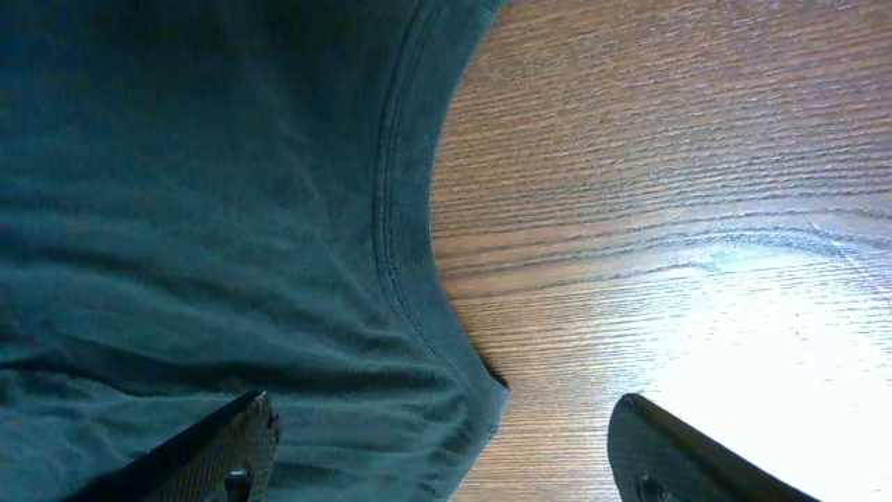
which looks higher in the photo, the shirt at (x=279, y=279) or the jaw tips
The shirt at (x=279, y=279).
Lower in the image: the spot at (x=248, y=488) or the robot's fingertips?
The spot at (x=248, y=488).
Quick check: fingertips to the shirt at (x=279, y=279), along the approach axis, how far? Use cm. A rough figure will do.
11 centimetres.
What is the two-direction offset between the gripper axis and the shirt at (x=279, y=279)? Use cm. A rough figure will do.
Left 8 centimetres and down 3 centimetres.
